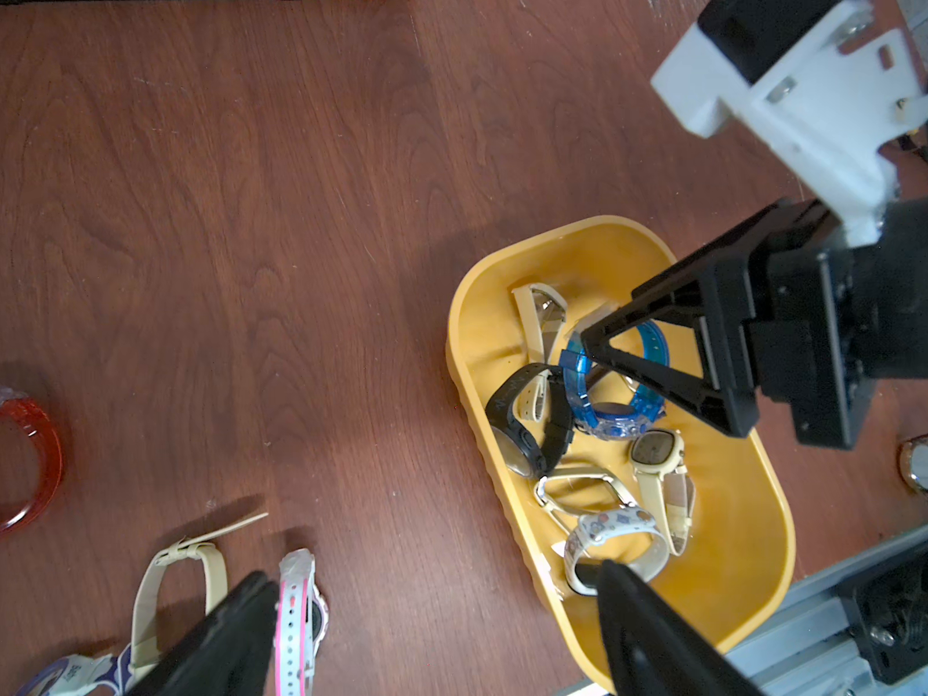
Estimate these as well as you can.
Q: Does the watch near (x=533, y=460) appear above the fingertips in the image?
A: yes
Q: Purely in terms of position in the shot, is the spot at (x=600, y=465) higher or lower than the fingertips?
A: higher
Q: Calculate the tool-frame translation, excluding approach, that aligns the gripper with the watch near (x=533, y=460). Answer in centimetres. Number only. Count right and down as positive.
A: +5.9, +8.4
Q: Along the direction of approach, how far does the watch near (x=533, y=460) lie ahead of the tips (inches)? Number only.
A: 5.3
